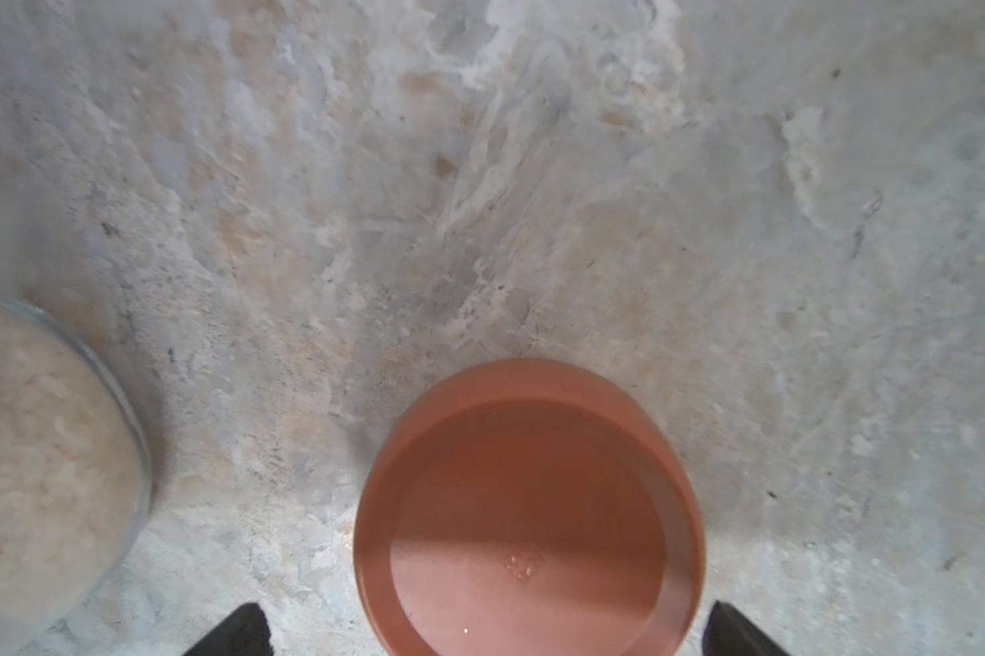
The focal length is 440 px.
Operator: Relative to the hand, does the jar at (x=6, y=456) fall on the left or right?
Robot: left
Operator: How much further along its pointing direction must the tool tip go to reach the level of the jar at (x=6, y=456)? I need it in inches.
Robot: 0.4
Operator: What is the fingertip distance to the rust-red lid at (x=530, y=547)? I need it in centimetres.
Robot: 2.2
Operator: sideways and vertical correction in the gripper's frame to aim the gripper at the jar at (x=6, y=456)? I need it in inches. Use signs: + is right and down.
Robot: -3.9, -1.3
